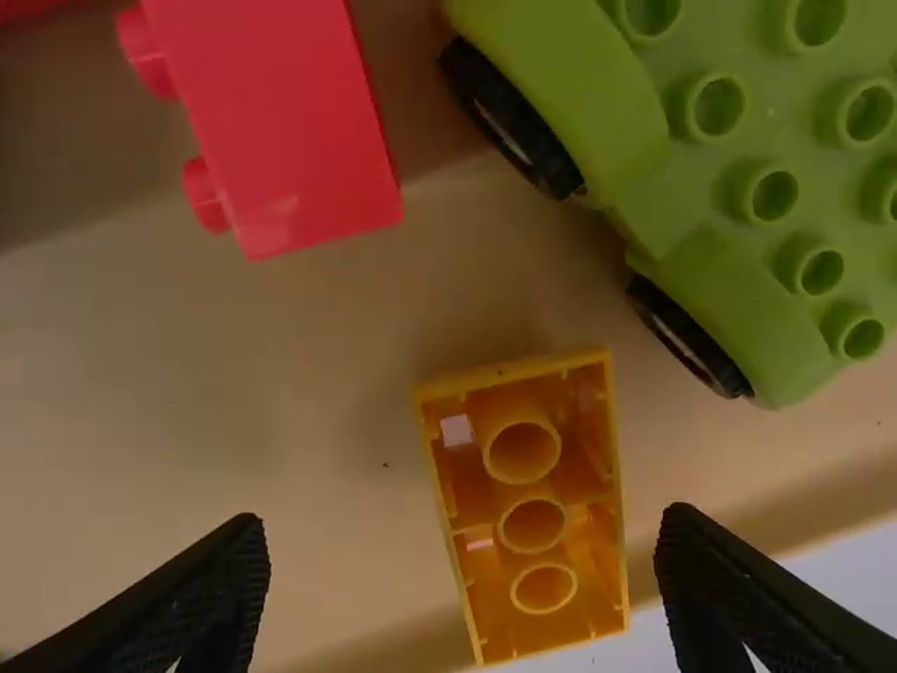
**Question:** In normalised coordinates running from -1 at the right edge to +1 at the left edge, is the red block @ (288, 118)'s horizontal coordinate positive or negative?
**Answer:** Positive

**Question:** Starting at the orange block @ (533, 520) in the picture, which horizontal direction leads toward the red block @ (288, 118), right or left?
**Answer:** Left

